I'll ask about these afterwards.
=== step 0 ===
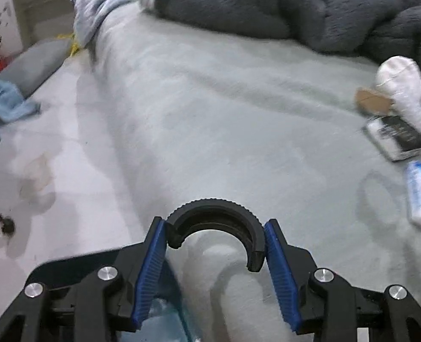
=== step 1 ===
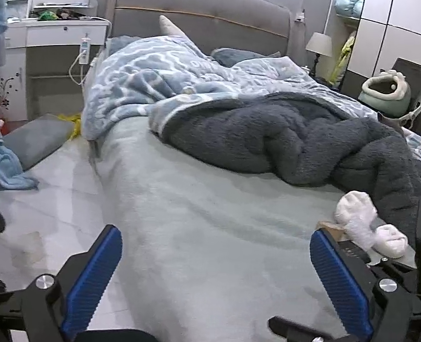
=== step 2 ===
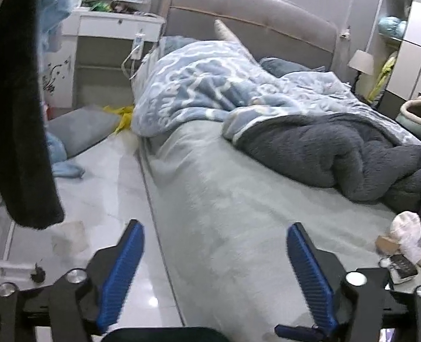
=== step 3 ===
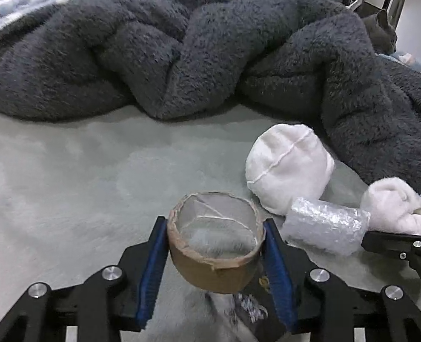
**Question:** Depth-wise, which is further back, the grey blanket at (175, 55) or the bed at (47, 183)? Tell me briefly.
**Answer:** I think the grey blanket.

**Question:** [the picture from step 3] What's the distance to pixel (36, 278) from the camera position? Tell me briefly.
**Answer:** 0.144 m.

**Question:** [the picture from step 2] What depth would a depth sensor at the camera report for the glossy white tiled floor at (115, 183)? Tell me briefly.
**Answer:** Estimated at 1.092 m.

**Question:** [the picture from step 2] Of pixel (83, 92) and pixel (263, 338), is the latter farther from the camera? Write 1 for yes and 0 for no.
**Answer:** 0

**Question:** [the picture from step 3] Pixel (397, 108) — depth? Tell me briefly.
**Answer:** Somewhere near 0.282 m.

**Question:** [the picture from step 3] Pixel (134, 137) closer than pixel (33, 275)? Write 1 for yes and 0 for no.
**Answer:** 0

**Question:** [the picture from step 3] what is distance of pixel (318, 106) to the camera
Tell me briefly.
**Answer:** That's 0.289 m.

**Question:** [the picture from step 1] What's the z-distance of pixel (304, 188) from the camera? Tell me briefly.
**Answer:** Approximately 0.521 m.

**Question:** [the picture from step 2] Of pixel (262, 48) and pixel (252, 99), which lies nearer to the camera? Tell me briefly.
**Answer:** The closer one is pixel (252, 99).

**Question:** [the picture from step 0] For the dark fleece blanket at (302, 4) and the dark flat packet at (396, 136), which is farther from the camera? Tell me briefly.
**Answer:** The dark fleece blanket.

